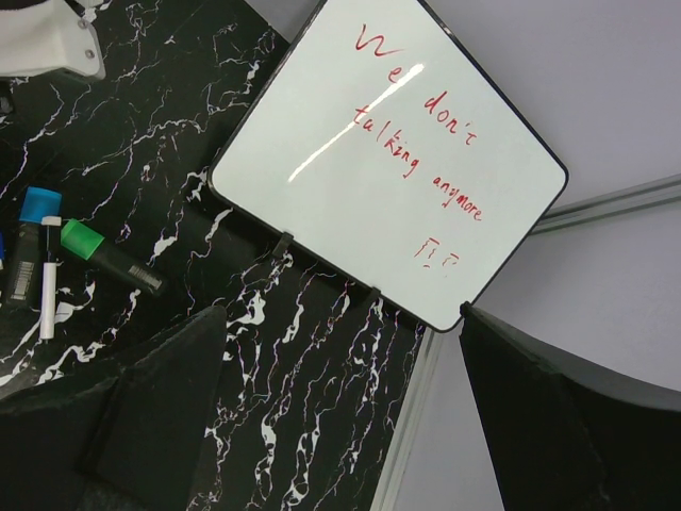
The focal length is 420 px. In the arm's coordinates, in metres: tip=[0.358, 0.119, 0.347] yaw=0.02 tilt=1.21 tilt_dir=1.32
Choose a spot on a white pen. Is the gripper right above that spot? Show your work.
White pen: at (50, 223)
Spot straight below the gripper: (151, 350)
Offset right in the picture ≈ -0.100 m
Offset up in the picture ≈ 0.107 m
Picture right, in the arm's axes = (cos(yaw), sin(yaw)) = (cos(0.02), sin(0.02)) = (1.000, 0.020)
Picture up, in the arm's axes = (-sin(yaw), cos(yaw)) = (-0.020, 1.000)
Move = offset right × picture right + offset up × picture up = -0.100 × (1.000, 0.020) + 0.107 × (-0.020, 1.000) = (-0.102, 0.105) m
Target = tip + move = (0.358, 0.119) + (-0.102, 0.105) = (0.256, 0.224) m
Distance to move = √((-0.102)² + 0.105²) = 0.146 m
Lined up (within 0.02 m)? 0.146 ≥ 0.02, so no
